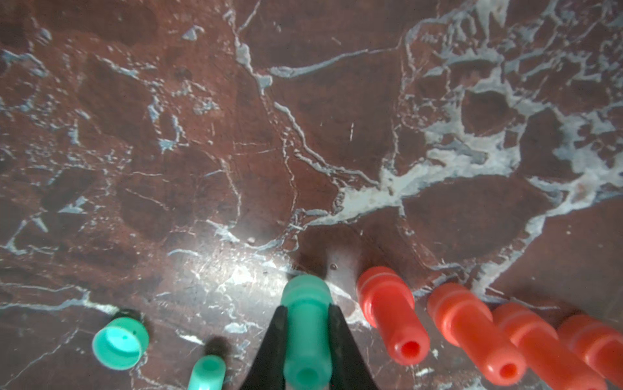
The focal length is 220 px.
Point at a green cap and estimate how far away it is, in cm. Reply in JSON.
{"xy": [120, 343], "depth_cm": 12.7}
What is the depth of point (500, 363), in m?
0.089
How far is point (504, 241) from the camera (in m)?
0.120
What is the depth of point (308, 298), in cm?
9.1
